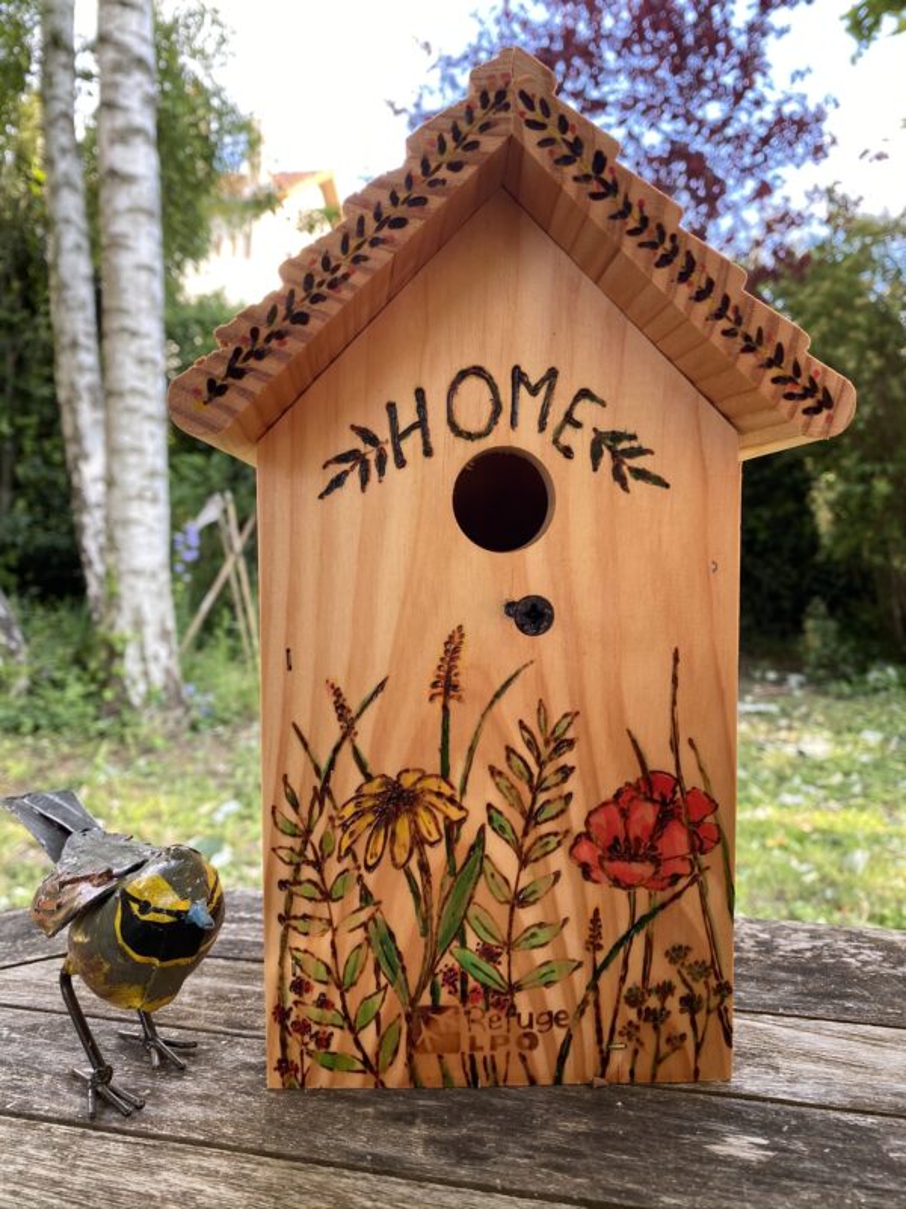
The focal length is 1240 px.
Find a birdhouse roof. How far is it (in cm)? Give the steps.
Position in the image: (574, 219)
Edges: (284, 268), (804, 334)
Size in pixels = sqrt((804 - 284)^2 + (334 - 268)^2) = 524 px
Real size ≈ 12.7 cm
Distance from the camera = focal length * real size / size in pixels = 1240 * 12.7 / 524 = 30.1 cm
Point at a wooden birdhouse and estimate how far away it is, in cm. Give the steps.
Position in the image: (503, 609)
Edges: (480, 1085), (511, 50)
Size in pixels = sqrt((511 - 480)^2 + (1085 - 50)^2) = 1035 px
Real size ≈ 27.1 cm
Distance from the camera = focal length * real size / size in pixels = 1240 * 27.1 / 1035 = 32.5 cm
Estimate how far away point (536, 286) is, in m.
0.32
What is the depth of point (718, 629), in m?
0.33
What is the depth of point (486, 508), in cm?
43.5
